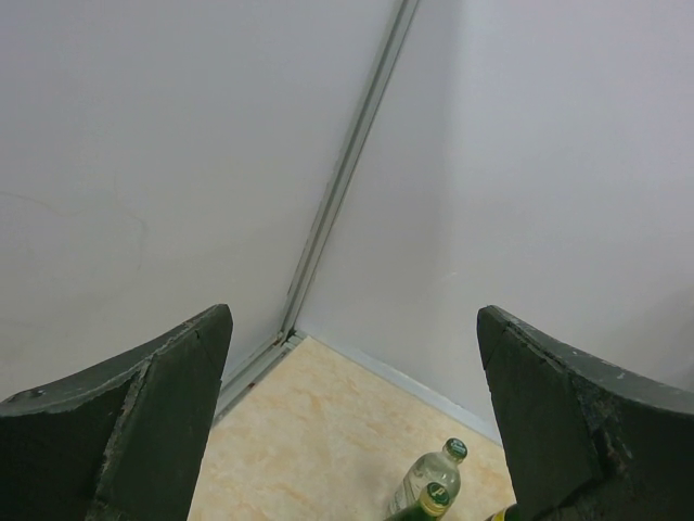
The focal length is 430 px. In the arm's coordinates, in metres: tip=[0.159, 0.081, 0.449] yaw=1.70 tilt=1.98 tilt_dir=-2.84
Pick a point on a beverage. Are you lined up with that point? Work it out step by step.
Beverage: at (437, 467)
Going straight down, the gripper lands: below the image
Gap right in the image ≈ 0.226 m
Gap up in the image ≈ 0.241 m
Image right, in the arm's axes = (cos(yaw), sin(yaw)) = (cos(1.70), sin(1.70)) = (-0.129, 0.992)
Image up, in the arm's axes = (-sin(yaw), cos(yaw)) = (-0.992, -0.129)
Move = gap right × image right + gap up × image up = 0.226 × (-0.129, 0.992) + 0.241 × (-0.992, -0.129) = (-0.268, 0.193) m
Target = tip + move = (0.159, 0.081) + (-0.268, 0.193) = (-0.109, 0.274) m
Distance to move = √((-0.268)² + 0.193²) = 0.330 m
Lined up (within 0.02 m)? 0.330 ≥ 0.02, so no
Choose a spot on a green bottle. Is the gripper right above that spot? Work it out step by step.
Green bottle: at (432, 504)
Going straight down, the gripper lands: below the image
Gap right in the image ≈ 0.182 m
Gap up in the image ≈ 0.151 m
Image right, in the arm's axes = (cos(yaw), sin(yaw)) = (cos(1.70), sin(1.70)) = (-0.129, 0.992)
Image up, in the arm's axes = (-sin(yaw), cos(yaw)) = (-0.992, -0.129)
Move = gap right × image right + gap up × image up = 0.182 × (-0.129, 0.992) + 0.151 × (-0.992, -0.129) = (-0.173, 0.161) m
Target = tip + move = (0.159, 0.081) + (-0.173, 0.161) = (-0.014, 0.242) m
Distance to move = √((-0.173)² + 0.161²) = 0.236 m
Lined up (within 0.02 m)? 0.236 ≥ 0.02, so no
